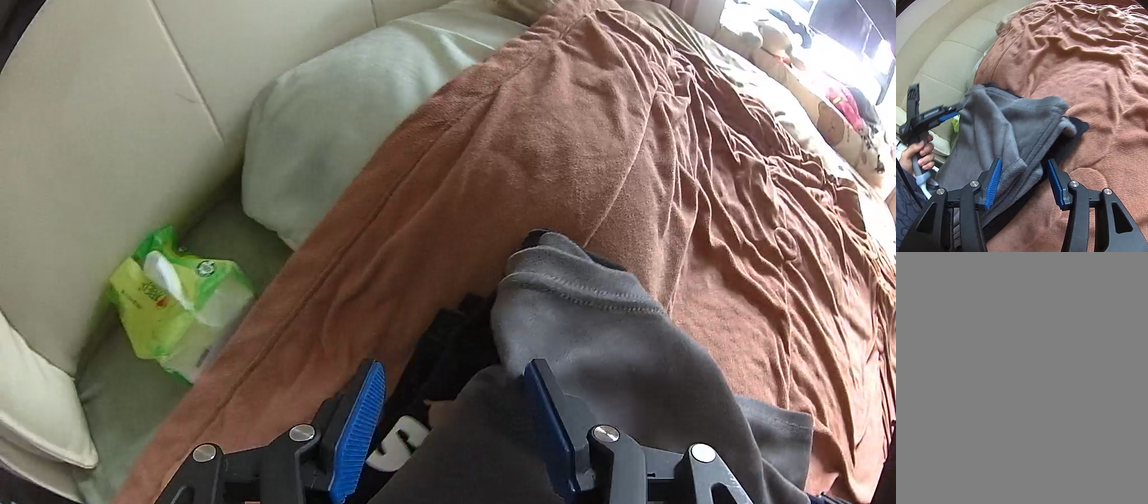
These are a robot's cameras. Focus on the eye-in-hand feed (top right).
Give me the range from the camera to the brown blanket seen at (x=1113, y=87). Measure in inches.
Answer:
5.9
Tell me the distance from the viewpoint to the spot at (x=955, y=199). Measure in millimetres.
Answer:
61
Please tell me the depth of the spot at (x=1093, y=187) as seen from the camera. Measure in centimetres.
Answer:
10.5
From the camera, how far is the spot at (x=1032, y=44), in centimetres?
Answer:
33.0
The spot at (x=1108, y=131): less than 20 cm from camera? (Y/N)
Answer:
Y
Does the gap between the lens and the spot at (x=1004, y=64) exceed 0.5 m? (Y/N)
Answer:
N
